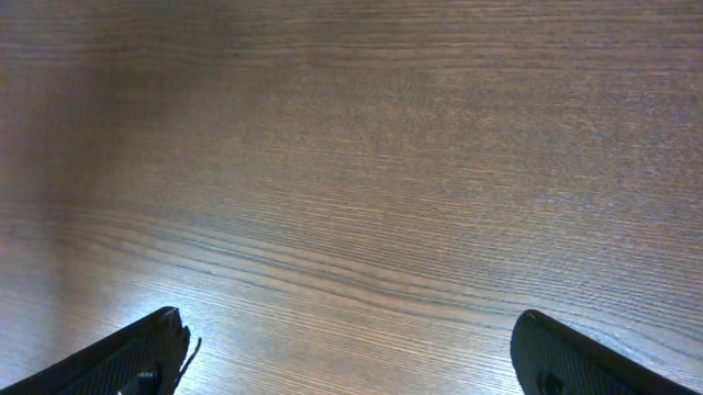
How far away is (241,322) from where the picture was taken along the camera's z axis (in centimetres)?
28.6

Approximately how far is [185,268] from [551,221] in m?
0.28

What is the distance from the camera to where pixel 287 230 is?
0.27m

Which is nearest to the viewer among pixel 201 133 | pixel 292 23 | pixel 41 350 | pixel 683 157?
pixel 683 157

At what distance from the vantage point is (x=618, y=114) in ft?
0.69

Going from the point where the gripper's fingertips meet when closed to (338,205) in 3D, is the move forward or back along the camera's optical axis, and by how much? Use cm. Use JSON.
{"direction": "forward", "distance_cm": 16.6}

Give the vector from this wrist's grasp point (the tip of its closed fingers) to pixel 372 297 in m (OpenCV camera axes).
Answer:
(0.018, 0.038, 0.161)

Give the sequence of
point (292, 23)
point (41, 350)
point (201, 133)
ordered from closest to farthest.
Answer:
1. point (292, 23)
2. point (201, 133)
3. point (41, 350)

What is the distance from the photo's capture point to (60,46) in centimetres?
33.3

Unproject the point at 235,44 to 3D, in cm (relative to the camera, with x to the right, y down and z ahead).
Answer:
(-8.9, -12.0, 28.1)

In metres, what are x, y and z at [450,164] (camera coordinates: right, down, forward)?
(0.069, -0.022, 0.238)

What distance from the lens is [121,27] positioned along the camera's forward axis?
1.025 feet

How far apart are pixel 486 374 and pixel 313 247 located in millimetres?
146

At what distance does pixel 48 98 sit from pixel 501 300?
433mm

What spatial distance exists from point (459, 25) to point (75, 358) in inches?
10.00

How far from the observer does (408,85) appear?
0.24 m

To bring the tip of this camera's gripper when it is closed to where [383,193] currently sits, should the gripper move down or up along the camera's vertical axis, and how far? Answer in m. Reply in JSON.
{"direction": "up", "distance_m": 0.037}

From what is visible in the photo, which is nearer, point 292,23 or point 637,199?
point 637,199

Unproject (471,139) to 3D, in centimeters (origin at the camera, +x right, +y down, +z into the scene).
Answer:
(8.1, -3.7, 23.4)

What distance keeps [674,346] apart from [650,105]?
0.463 feet

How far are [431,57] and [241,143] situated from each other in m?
0.16

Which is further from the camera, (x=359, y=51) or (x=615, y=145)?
(x=359, y=51)

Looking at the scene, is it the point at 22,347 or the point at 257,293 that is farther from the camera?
the point at 22,347

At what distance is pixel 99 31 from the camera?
320 mm

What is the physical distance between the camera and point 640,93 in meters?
0.21

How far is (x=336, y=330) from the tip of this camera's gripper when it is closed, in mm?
182

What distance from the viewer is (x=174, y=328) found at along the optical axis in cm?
9.0
